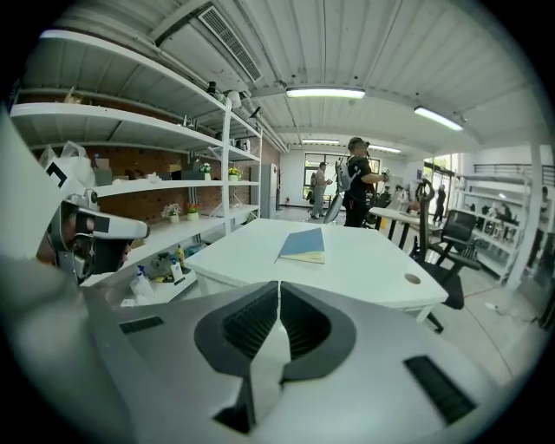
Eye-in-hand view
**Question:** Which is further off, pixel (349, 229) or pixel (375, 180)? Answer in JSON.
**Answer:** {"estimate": "pixel (375, 180)"}

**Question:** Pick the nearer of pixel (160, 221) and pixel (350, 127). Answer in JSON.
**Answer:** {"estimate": "pixel (160, 221)"}

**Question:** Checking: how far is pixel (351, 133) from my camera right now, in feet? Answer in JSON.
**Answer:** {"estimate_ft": 10}

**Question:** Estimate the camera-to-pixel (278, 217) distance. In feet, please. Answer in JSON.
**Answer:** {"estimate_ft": 13}

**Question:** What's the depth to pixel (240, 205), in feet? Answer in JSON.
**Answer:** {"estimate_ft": 7}

